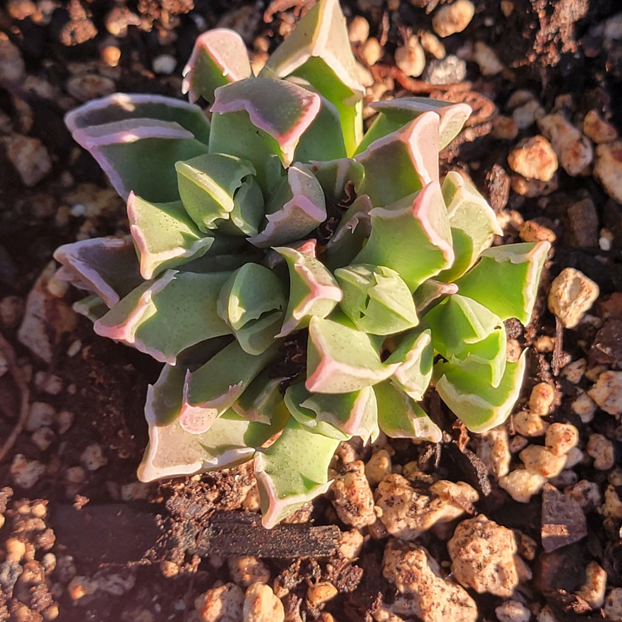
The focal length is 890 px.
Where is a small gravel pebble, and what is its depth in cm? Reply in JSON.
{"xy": [484, 556], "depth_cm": 10.7}
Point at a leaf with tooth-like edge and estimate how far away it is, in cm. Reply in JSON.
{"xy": [139, 111], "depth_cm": 9.9}
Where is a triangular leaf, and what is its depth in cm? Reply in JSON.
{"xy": [167, 314], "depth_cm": 9.2}
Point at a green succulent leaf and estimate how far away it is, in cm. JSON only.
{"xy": [191, 446], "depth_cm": 9.9}
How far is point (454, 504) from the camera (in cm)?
10.9
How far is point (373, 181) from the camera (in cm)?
9.2
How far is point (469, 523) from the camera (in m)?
0.109
